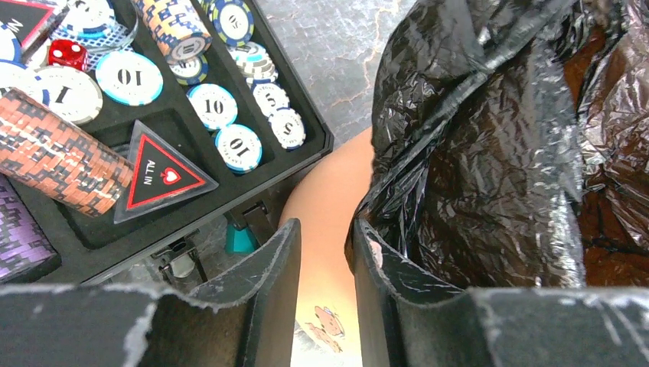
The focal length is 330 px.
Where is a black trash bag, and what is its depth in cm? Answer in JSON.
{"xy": [469, 202], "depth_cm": 12.8}
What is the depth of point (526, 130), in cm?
11.9
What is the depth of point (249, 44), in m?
0.30
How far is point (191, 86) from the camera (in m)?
0.27
